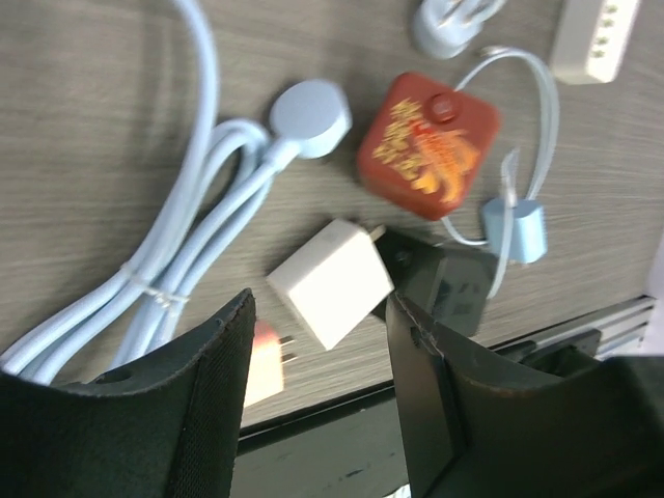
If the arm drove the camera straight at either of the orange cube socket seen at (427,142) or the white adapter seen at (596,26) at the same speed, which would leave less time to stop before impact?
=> the orange cube socket
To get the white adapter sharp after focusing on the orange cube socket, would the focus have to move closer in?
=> no
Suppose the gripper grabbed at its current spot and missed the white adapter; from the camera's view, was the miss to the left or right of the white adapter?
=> left
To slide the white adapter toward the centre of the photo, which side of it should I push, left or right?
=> right
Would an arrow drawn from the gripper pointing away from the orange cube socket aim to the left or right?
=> left
